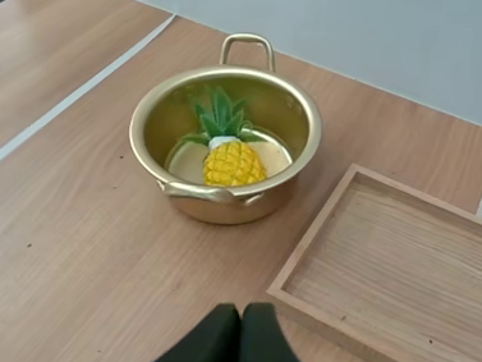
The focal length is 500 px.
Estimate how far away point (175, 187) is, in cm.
36.9
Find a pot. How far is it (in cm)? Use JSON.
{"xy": [287, 119], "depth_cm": 48.3}
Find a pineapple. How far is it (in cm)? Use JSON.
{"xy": [233, 164], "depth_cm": 42.6}
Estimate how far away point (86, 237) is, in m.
0.43
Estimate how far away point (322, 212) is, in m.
0.43
